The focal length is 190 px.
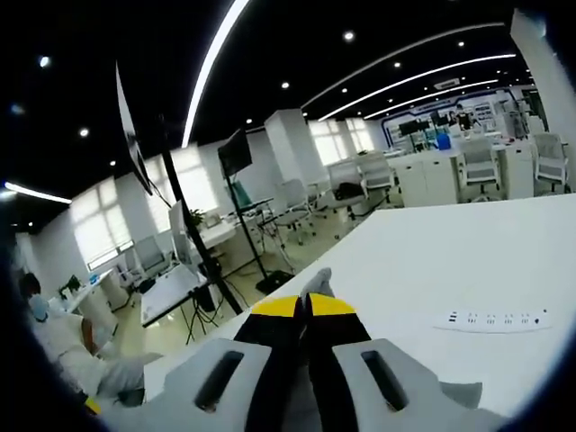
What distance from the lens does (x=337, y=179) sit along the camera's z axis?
274.0 centimetres

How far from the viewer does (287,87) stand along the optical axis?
308.0 cm

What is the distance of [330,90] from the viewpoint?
157.53 inches

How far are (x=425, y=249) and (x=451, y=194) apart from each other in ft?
6.82

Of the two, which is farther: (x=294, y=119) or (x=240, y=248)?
(x=294, y=119)

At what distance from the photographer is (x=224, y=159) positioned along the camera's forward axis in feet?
5.64

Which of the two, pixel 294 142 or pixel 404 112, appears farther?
pixel 404 112

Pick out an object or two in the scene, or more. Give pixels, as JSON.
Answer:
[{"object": "white power strip", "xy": [490, 319]}]

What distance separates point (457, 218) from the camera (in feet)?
1.69

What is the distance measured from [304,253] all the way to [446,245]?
214.6 cm

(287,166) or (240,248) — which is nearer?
(240,248)

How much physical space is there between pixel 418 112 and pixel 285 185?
193.22 inches

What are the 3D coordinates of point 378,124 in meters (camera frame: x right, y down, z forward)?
(2.573, -2.743, 5.297)

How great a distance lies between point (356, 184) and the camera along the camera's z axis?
8.000 feet

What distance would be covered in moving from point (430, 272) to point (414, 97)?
20.813 ft

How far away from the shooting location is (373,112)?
518.8 cm

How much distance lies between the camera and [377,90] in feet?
12.94

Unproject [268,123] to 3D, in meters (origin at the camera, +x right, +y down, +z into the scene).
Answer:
(-0.724, -2.126, 4.320)
